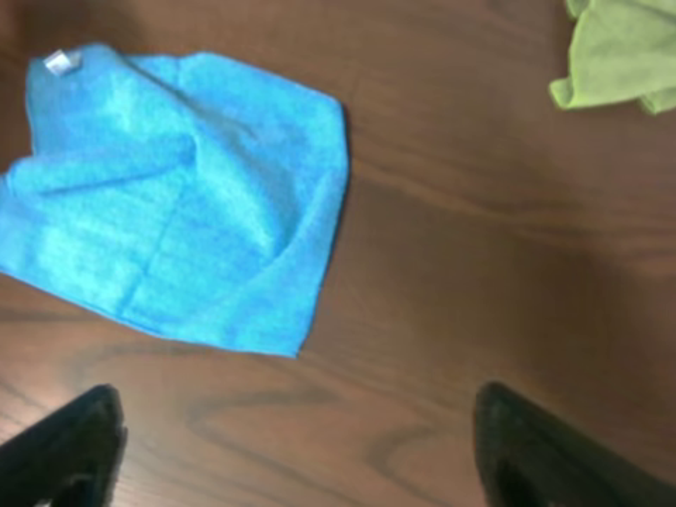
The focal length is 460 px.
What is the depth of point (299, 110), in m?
0.42
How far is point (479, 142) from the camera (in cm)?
42.6
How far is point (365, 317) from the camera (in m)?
0.37
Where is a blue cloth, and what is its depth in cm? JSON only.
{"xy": [162, 216], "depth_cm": 38.1}
